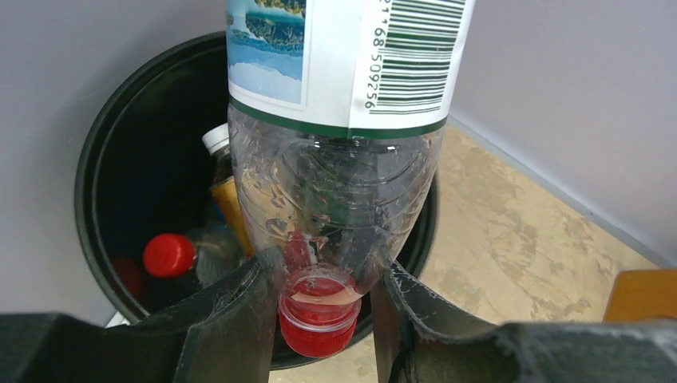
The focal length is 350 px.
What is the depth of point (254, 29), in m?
0.070
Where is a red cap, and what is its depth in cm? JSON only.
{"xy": [170, 251], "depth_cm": 24.3}
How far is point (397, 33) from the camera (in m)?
0.068
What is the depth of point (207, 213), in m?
0.427
